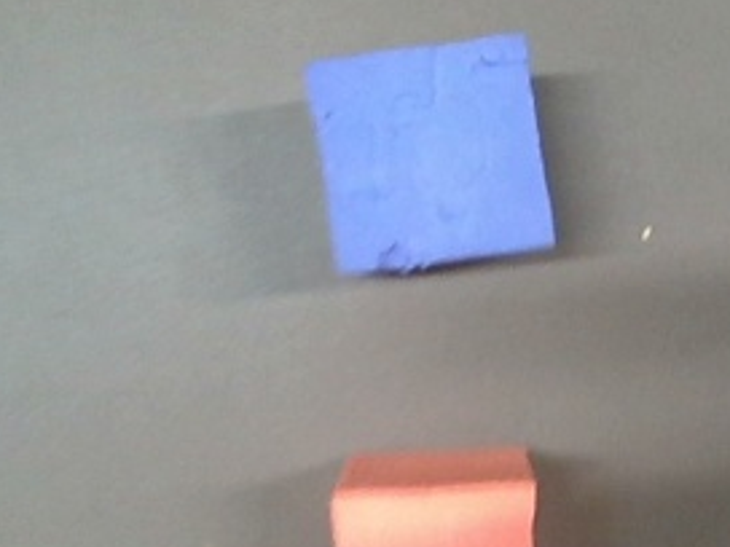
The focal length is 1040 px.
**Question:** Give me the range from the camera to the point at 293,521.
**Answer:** That's 35.6 cm.

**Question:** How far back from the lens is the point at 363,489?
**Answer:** The depth is 30.1 cm.

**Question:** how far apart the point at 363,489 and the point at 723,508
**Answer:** Around 13.3 cm, point to point.

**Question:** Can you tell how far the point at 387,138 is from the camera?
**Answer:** 29.4 cm.

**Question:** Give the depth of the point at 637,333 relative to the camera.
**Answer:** I'd estimate 34.6 cm.

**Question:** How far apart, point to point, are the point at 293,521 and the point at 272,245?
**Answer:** Around 9.3 cm.

